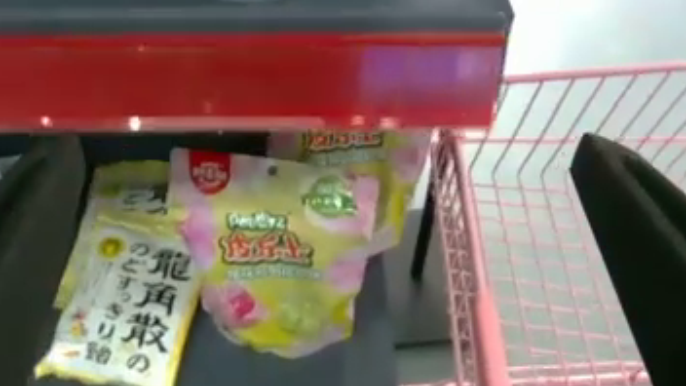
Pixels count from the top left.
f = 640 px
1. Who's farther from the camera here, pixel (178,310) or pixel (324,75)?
Pixel (178,310).
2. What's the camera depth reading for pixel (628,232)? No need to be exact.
11 cm.
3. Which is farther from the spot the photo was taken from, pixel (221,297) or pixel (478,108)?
Pixel (221,297).
